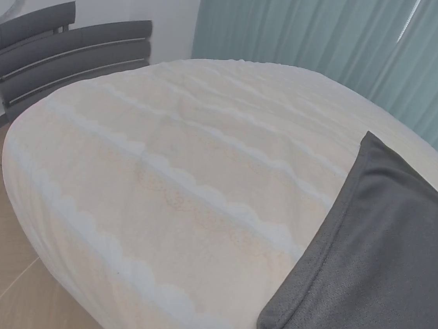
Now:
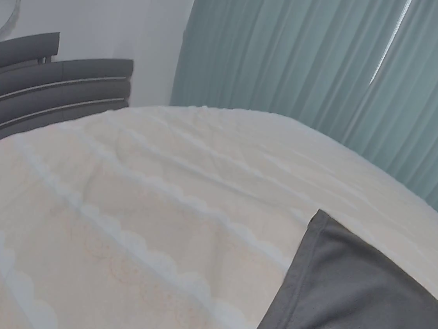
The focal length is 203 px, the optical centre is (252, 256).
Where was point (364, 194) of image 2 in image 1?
[391, 141]
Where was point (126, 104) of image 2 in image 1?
[147, 62]
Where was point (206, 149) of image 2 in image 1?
[258, 94]
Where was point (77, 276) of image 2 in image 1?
[201, 156]
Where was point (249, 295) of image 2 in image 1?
[317, 180]
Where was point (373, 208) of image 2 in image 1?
[399, 152]
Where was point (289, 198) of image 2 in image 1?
[331, 133]
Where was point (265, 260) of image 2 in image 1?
[323, 164]
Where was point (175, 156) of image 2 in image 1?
[237, 97]
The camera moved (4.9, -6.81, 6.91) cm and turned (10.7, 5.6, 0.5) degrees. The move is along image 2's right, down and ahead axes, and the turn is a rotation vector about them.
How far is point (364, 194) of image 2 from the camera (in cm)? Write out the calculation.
In image 1: (391, 141)
Lens distortion: too large to triangulate
Estimated depth ≈ 42.6 cm
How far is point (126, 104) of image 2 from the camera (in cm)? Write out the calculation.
In image 1: (147, 62)
Lens distortion: too large to triangulate
Estimated depth ≈ 134.0 cm
